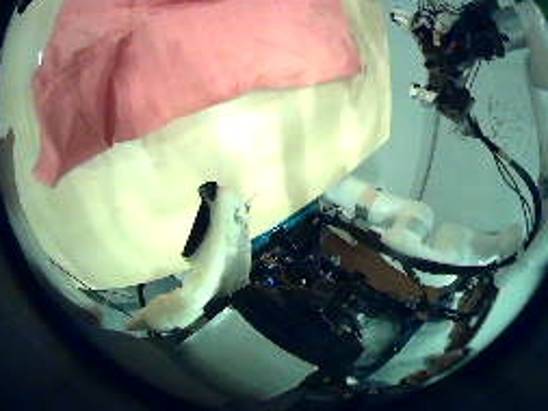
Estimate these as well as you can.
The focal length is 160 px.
Operator: How far off is the spot at (224,11) from whoever took this picture? (in meters)
Robot: 0.102
Operator: How far off is the spot at (384,221) from whoever took this picture? (in meters)
Robot: 0.388
Operator: How far off is the spot at (390,230) from whoever took this picture? (in meters)
Robot: 0.353
